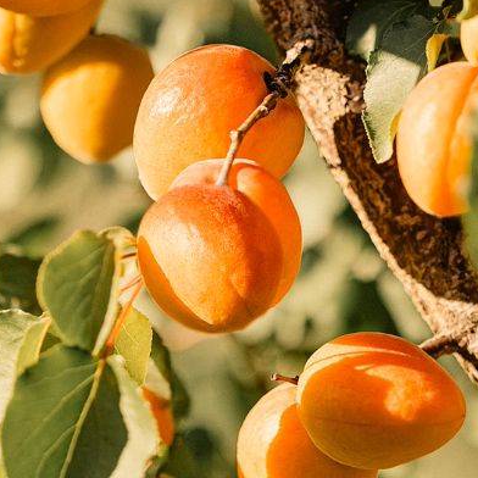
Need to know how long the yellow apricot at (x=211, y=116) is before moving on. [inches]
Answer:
1.8 inches.
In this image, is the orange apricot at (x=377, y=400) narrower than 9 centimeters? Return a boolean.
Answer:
True
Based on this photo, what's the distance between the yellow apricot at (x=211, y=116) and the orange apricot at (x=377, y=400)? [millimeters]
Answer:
93 millimeters.
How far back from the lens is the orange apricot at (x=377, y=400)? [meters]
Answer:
0.482 meters.
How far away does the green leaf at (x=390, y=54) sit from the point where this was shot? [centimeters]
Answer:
50.2 centimeters.
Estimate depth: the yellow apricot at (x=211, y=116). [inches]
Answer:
20.0 inches.
